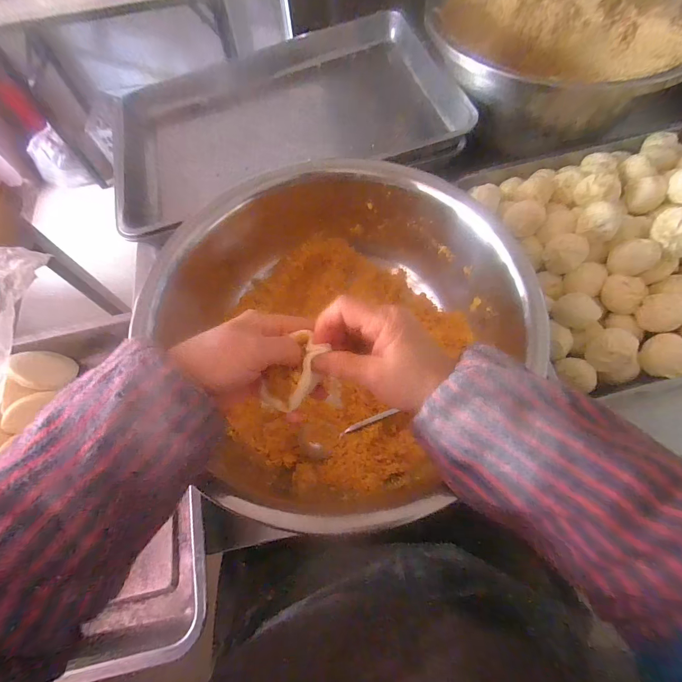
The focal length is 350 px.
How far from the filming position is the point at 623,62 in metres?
0.54

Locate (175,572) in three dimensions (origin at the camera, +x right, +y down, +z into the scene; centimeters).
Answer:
(-18.7, 26.2, 39.1)

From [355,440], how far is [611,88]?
0.61m

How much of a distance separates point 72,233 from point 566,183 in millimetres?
2164

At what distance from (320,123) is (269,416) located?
568 mm

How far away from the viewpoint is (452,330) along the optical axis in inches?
18.30

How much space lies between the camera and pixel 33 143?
1.59 m

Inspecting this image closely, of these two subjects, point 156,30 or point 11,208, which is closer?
point 11,208

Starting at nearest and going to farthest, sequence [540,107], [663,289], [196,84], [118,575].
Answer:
1. [118,575]
2. [663,289]
3. [540,107]
4. [196,84]

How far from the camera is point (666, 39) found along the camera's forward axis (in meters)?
0.51

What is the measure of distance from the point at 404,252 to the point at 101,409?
1.358 feet

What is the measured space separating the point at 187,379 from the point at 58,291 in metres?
1.32

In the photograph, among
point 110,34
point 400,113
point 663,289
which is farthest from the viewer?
point 110,34

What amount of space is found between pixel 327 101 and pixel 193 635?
2.760 feet

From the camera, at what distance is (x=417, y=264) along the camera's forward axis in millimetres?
501

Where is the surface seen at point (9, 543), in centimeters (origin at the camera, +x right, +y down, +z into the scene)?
(-17.6, 10.8, 18.4)

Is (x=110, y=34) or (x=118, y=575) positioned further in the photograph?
(x=110, y=34)

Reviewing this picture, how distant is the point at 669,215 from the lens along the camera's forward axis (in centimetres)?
41.5

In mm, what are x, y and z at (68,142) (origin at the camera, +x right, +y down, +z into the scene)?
(-1274, -930, 1621)

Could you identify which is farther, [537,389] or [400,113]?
[400,113]

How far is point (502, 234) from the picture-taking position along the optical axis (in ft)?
1.29

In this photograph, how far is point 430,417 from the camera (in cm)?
24.6

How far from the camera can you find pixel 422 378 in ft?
0.83
